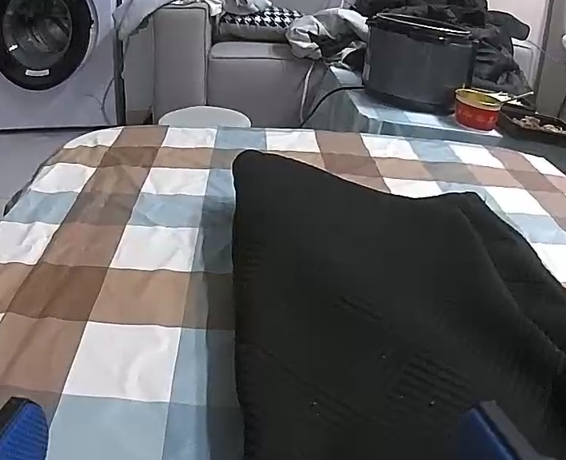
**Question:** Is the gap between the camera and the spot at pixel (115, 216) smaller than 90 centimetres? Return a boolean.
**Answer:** True

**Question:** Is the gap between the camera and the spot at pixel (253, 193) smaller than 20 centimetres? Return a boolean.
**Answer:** False

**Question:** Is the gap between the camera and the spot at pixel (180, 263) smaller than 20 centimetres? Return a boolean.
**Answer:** False

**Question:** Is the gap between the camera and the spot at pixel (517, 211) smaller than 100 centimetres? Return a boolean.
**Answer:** True

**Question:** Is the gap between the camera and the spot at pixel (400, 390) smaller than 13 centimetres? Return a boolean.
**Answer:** False

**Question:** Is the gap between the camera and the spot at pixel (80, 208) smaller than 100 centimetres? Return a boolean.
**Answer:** True

